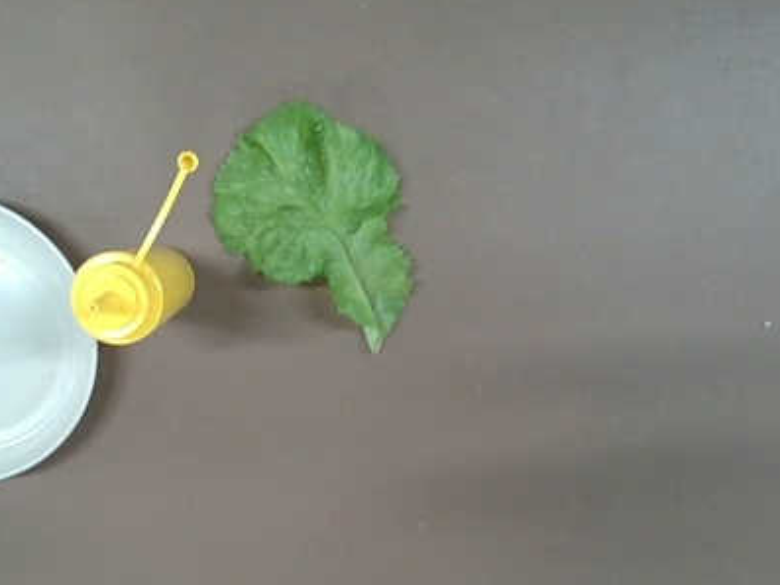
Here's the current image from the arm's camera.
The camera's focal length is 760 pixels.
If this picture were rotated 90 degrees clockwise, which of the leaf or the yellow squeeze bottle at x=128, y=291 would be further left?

the yellow squeeze bottle

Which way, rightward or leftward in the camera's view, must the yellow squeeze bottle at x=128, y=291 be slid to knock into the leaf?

rightward

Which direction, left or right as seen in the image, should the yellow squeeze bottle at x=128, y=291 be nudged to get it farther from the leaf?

left

